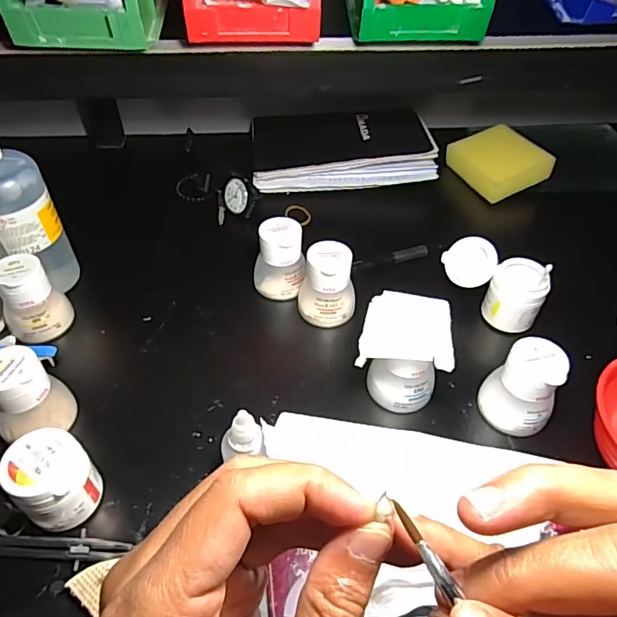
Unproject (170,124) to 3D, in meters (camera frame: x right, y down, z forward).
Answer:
(-0.183, -0.245, 0.650)

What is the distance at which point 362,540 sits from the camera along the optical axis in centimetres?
14.7

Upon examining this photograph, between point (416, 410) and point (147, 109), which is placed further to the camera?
point (147, 109)

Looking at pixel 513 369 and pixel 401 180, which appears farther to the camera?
pixel 401 180

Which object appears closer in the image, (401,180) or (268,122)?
(401,180)

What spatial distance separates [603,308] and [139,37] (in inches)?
23.06

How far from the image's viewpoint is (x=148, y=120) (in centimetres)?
64.2

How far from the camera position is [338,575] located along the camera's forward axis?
0.146 metres

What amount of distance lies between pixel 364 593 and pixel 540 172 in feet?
1.730

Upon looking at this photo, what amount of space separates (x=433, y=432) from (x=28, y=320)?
0.328 meters

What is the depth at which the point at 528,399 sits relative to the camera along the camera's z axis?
0.336 m

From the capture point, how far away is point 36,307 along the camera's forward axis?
15.49 inches

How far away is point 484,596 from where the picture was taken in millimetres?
137

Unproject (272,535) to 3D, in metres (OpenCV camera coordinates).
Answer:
(-0.013, 0.082, 0.177)

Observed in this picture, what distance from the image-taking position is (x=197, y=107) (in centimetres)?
64.6

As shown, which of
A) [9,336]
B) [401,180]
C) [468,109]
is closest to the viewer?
[9,336]

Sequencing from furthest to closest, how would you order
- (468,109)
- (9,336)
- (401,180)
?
(468,109), (401,180), (9,336)

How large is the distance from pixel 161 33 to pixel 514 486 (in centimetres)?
41.9

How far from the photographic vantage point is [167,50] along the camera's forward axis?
1.276 ft

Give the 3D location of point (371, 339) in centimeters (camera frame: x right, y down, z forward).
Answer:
(4.4, 2.1, 33.8)

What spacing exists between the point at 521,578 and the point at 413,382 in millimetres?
219

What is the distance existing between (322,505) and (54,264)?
37.0cm

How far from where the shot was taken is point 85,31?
1.185 feet
